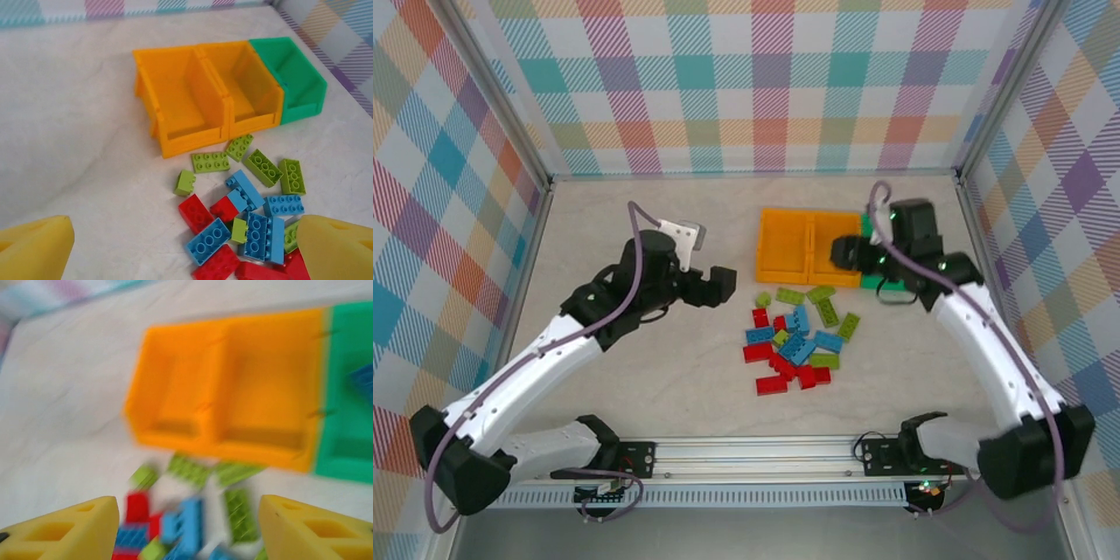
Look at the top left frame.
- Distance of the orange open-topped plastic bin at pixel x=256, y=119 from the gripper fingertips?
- That's about 14.0 inches.
